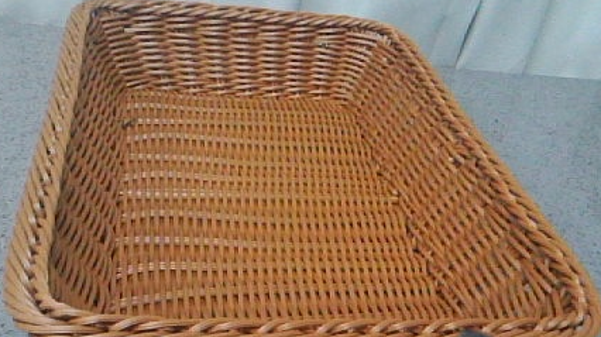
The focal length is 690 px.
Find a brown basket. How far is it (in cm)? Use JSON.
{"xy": [311, 334], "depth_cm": 25.6}
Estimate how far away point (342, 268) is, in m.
0.374
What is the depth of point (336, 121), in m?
0.511
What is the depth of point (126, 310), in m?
0.323
